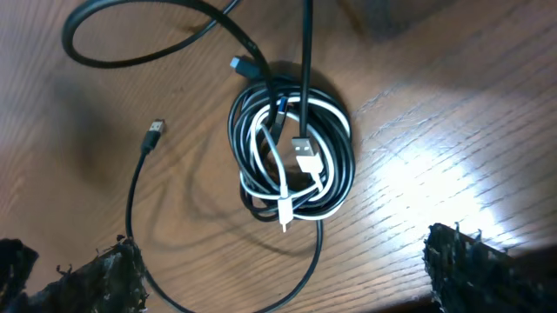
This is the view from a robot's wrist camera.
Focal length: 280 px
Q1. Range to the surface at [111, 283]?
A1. Roughly 78 millimeters from the viewpoint.

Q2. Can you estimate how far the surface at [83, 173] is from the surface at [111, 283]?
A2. They're about 358 millimeters apart.

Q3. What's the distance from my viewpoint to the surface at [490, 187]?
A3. I'd estimate 167 millimeters.

